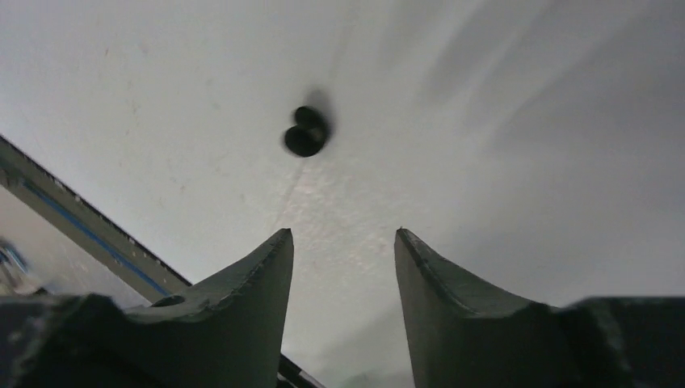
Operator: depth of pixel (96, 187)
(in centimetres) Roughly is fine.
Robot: 35 centimetres
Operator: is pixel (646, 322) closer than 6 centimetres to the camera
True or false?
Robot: true
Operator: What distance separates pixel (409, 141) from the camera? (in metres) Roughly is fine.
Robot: 0.16 metres
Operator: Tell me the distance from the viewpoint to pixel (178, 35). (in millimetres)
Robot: 190 millimetres
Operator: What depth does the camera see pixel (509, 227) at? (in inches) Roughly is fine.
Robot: 7 inches
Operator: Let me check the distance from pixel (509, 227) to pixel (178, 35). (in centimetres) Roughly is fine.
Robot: 20 centimetres
